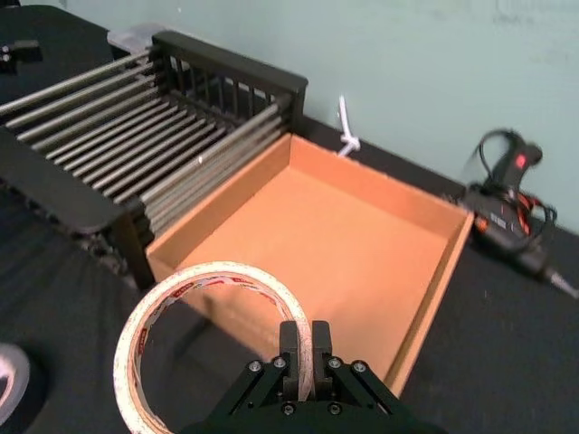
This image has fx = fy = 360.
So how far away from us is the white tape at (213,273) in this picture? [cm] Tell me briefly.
Somewhere near 19.2 cm.
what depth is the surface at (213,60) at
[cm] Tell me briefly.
Roughly 38.8 cm.
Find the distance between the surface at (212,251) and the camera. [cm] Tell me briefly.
31.6 cm or so.
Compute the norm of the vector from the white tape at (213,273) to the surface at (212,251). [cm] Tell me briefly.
Straight line: 12.7 cm.
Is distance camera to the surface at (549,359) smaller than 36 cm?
yes
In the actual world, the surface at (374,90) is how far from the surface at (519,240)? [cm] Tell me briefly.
Looks like 22.2 cm.
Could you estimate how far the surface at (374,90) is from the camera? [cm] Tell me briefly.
Depth: 41.1 cm.
